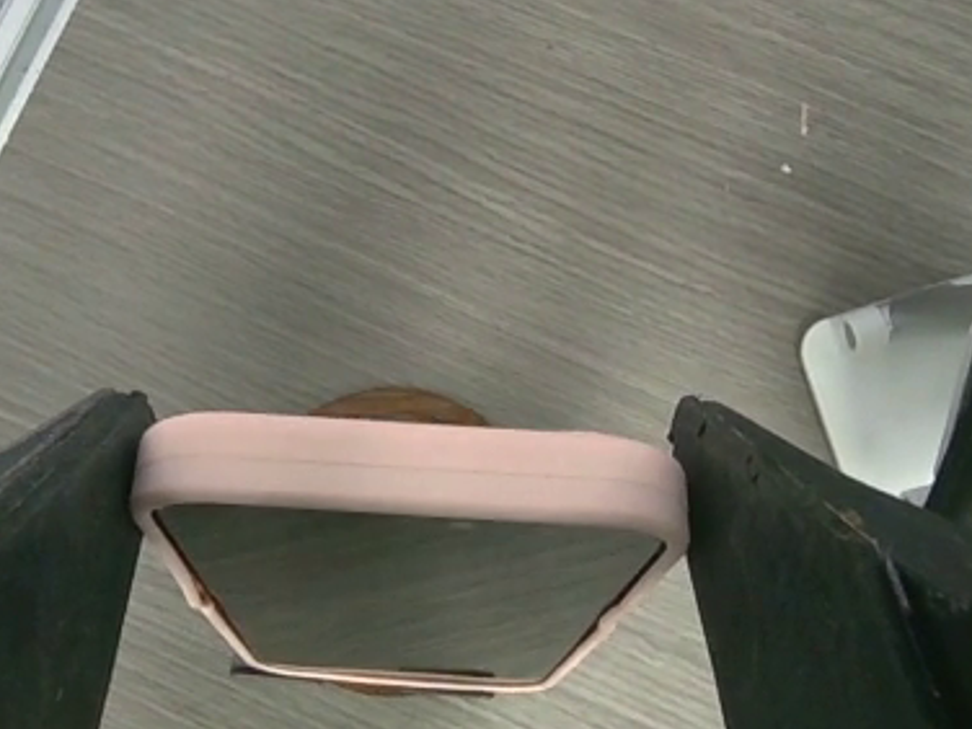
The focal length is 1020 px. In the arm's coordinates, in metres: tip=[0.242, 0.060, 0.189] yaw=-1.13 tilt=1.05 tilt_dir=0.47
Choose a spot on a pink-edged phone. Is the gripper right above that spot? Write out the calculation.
Pink-edged phone: pixel (355, 554)
Where the gripper would land: (411, 414)
Error right in the picture ≈ -0.007 m
Error up in the picture ≈ -0.020 m
Picture right, in the arm's axes = (cos(yaw), sin(yaw)) = (cos(-1.13), sin(-1.13)) = (0.427, -0.904)
Picture up, in the arm's axes = (-sin(yaw), cos(yaw)) = (0.904, 0.427)
Move = error right * picture right + error up * picture up = -0.007 * (0.427, -0.904) + (-0.020) * (0.904, 0.427) = (-0.021, -0.002) m
Goal = tip + move = (0.242, 0.060) + (-0.021, -0.002) = (0.221, 0.058) m
Distance to move = sqrt((-0.021)^2 + (-0.002)^2) = 0.021 m
Lined up (within 0.02 m)? 0.021 >= 0.02, so no
